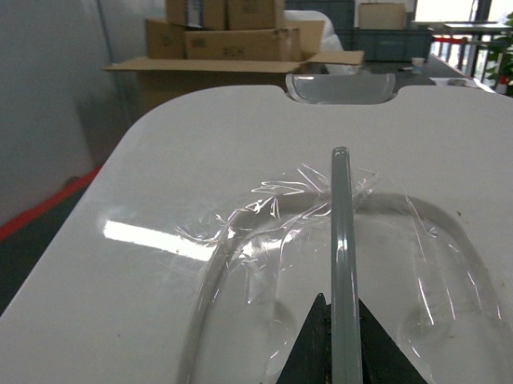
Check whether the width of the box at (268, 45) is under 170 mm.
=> Yep.
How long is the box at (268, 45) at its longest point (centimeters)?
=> About 30.2 cm.
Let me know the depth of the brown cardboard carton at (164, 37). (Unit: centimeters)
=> About 99.6 cm.
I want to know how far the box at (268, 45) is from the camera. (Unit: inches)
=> About 37.2 in.
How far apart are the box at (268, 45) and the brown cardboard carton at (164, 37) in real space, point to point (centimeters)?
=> About 29.2 cm.
